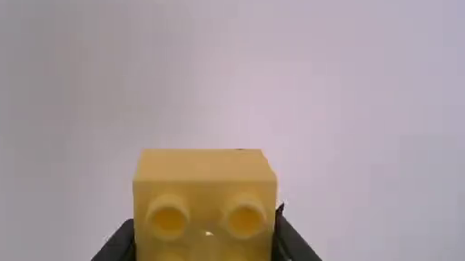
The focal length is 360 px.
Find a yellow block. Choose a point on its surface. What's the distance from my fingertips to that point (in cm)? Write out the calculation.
Where the fingertips would meet: pixel (204, 237), depth ≈ 9.5 cm
Yellow block: pixel (205, 236), depth ≈ 8.2 cm
Forward = object depth − fingertip depth = 8.2 − 9.5 = -1.3 cm
Right of the fingertips ≈ 0.0 cm
Down from the fingertips ≈ -0.5 cm
Distance = √(forward² + right² + down²) = √((-1.3)² + 0.0² + (-0.5)²) = 1.4 cm
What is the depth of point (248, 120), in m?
0.229
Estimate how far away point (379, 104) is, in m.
0.237
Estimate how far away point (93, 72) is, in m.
0.216
